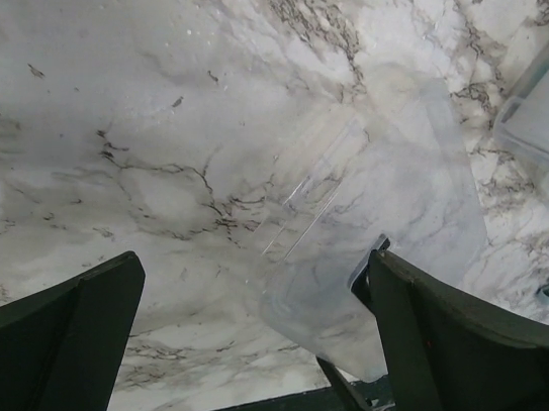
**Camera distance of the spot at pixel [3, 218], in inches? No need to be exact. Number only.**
7

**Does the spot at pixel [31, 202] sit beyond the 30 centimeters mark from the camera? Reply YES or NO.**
NO

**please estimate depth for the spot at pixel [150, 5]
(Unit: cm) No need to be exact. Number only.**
15

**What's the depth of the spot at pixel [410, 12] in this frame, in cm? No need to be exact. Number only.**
21

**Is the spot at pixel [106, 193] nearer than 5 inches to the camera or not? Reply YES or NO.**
NO

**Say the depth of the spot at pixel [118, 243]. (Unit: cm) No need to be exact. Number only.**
20

